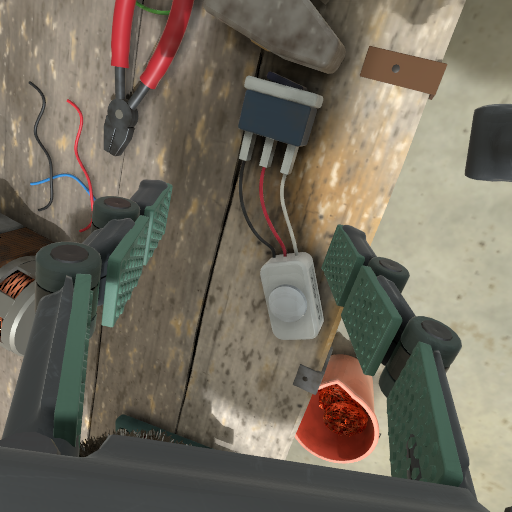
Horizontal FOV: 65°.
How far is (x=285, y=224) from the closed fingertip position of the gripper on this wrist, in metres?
0.14

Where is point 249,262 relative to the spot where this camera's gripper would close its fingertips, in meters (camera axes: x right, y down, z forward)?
(-0.003, 0.010, 0.154)

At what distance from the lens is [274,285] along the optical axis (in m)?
0.29

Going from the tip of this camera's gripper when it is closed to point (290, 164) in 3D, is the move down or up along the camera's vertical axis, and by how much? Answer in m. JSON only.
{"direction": "up", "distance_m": 0.058}

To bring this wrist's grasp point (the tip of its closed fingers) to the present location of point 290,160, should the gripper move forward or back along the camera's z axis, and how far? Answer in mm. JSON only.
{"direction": "forward", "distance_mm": 103}

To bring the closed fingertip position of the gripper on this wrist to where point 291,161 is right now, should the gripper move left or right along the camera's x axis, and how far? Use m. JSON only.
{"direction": "right", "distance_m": 0.026}

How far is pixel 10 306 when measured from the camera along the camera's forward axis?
0.33 m

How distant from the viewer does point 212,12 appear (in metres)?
0.25

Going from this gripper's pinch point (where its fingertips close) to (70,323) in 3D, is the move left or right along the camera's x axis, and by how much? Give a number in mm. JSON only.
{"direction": "left", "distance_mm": 37}

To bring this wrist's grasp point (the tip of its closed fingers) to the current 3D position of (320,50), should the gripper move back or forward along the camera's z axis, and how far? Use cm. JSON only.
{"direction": "forward", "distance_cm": 6.0}

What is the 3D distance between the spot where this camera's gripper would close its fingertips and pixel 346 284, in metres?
0.04

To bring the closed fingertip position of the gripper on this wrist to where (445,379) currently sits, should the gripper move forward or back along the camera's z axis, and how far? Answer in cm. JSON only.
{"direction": "back", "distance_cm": 6.9}

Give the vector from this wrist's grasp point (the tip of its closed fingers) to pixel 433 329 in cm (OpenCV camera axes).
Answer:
(5.5, 2.6, -5.1)

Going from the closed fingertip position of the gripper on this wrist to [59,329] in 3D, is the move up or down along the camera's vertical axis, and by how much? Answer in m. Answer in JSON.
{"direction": "down", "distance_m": 0.020}

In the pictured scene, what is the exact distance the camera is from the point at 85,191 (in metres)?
0.36

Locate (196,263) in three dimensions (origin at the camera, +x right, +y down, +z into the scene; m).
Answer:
(-0.051, 0.006, 0.342)

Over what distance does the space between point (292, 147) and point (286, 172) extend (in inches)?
0.68

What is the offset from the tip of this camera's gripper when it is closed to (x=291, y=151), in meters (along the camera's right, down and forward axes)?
(0.026, -0.066, 0.101)
